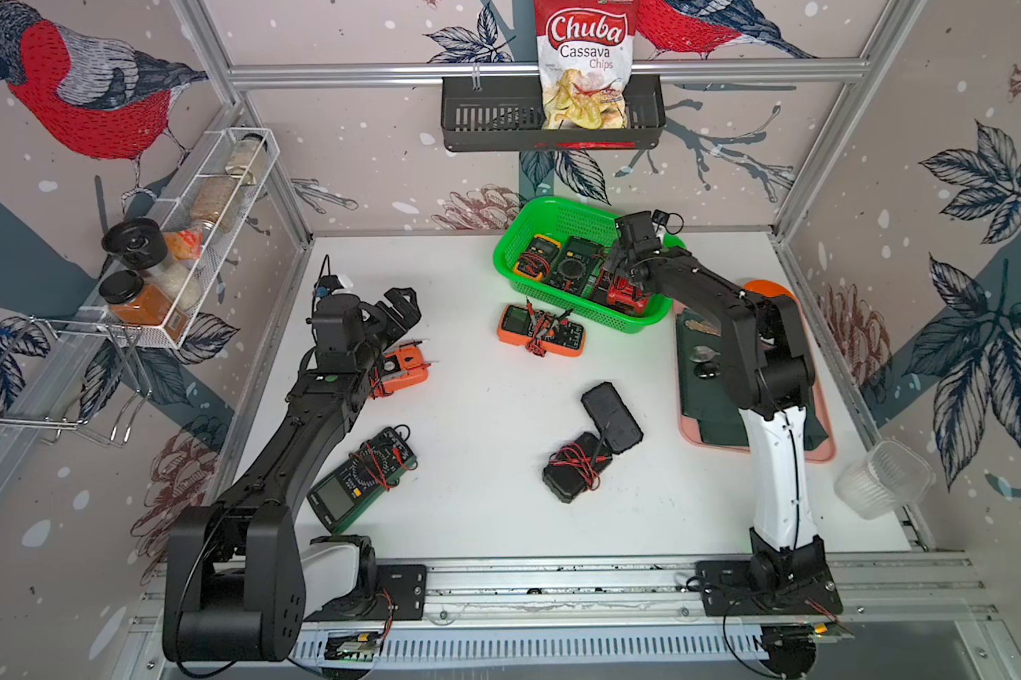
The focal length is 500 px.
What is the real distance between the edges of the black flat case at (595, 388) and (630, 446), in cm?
11.4
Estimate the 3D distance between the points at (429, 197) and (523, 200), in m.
0.229
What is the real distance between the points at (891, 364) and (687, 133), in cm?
59.9
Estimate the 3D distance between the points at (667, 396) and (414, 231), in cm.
72.0
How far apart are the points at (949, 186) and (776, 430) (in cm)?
51.6
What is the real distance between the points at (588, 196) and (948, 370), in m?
0.752
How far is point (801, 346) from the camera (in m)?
0.616
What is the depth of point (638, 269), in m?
0.815
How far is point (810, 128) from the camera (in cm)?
109.8
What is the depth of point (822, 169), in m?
1.099
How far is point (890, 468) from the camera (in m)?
0.905
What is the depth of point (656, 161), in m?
1.161
